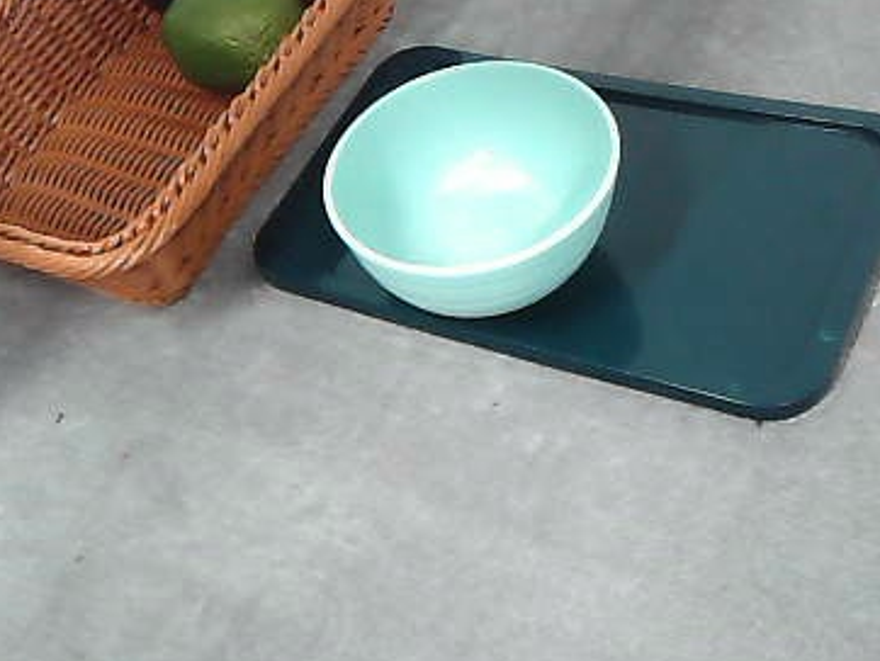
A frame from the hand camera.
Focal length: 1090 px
> i need the depth for the basket
roughly 22.7 inches
> i need the depth for the ridged mint bowl
roughly 19.3 inches
> i need the depth for the green fruit
roughly 20.7 inches
